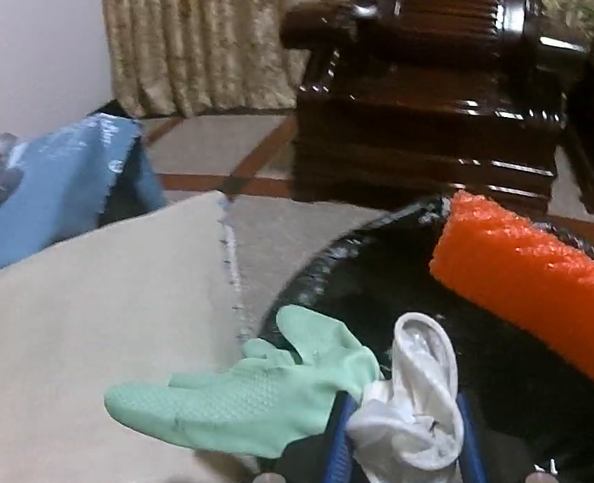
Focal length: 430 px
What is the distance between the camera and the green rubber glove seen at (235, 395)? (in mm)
Looks like 139 mm.
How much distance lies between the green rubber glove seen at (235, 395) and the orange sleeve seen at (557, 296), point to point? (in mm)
I get 139 mm.
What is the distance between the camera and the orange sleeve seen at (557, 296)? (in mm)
It's 161 mm away.
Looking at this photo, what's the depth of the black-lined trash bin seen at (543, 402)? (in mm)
The depth is 327 mm.
